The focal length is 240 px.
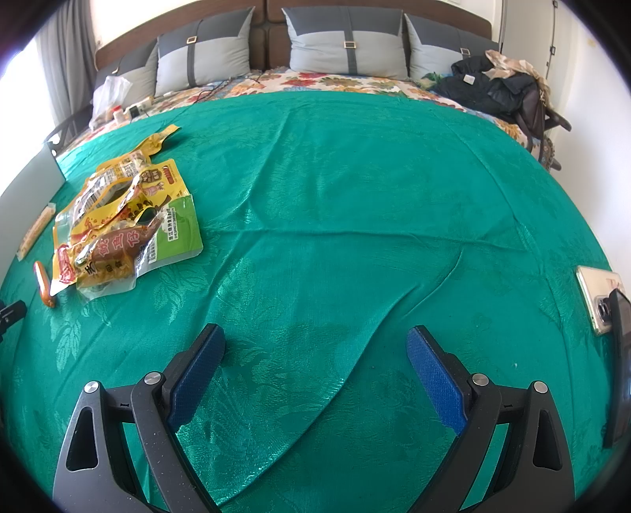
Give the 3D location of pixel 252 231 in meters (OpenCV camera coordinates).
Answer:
(-0.040, -0.020, 0.158)

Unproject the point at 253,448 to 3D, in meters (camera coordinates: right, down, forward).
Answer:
(-0.026, 0.083, 0.082)

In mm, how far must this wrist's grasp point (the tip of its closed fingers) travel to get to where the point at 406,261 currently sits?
68

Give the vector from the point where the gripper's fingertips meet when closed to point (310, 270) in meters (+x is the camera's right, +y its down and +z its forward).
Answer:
(-0.002, -0.031, 0.009)

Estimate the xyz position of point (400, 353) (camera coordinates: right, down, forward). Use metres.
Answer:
(0.043, 0.045, 0.108)

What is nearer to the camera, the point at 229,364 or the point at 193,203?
the point at 229,364

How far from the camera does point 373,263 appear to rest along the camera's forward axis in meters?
0.140

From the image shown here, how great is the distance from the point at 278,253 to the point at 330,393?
0.280ft

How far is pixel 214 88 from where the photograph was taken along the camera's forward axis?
0.764 metres

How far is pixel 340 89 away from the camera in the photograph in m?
0.641

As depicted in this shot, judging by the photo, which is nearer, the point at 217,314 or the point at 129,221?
the point at 217,314

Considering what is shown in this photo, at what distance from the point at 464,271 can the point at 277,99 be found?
0.389 metres

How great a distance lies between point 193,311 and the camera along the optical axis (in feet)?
0.404

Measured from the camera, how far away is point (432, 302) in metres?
0.123

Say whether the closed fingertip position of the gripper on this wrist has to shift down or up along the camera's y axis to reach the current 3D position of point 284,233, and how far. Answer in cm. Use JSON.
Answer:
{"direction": "up", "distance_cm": 5.4}

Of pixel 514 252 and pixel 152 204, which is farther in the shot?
pixel 152 204

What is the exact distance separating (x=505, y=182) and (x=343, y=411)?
11.22 inches

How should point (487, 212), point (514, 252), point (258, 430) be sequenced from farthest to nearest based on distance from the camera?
point (487, 212)
point (514, 252)
point (258, 430)

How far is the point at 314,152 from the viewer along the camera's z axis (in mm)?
221

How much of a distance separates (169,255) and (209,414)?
95mm

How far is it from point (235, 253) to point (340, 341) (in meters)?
0.083

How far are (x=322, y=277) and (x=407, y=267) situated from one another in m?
0.052

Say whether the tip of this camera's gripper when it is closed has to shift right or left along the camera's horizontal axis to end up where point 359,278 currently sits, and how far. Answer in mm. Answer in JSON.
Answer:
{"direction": "right", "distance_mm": 25}

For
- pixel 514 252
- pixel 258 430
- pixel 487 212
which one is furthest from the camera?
pixel 487 212

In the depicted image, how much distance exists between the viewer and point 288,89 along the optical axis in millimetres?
636

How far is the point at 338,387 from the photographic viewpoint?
99mm

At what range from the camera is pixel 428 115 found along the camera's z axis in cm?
31.5
